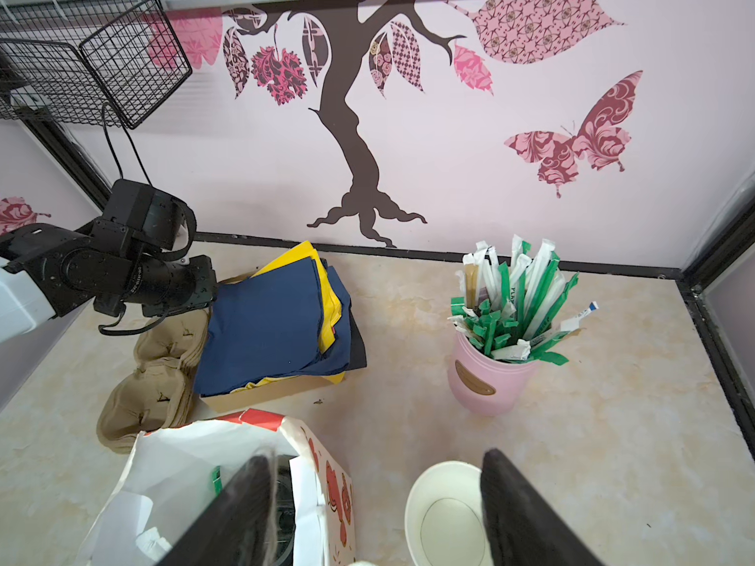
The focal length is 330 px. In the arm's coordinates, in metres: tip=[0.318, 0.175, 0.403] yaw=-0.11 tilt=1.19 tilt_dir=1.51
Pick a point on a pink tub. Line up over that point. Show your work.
Pink tub: at (487, 378)
Going straight down, the gripper lands at: (408, 560)
Gap right in the image ≈ 0.107 m
Gap up in the image ≈ 0.151 m
Image right, in the arm's axes = (cos(yaw), sin(yaw)) = (cos(-0.11), sin(-0.11)) = (0.994, -0.110)
Image up, in the arm's axes = (-sin(yaw), cos(yaw)) = (0.110, 0.994)
Move = gap right × image right + gap up × image up = 0.107 × (0.994, -0.110) + 0.151 × (0.110, 0.994) = (0.123, 0.138) m
Target = tip + move = (0.318, 0.175) + (0.123, 0.138) = (0.441, 0.313) m
Distance to move = √(0.123² + 0.138²) = 0.185 m
Lined up already (within 0.02 m)? 0.185 ≥ 0.02, so no
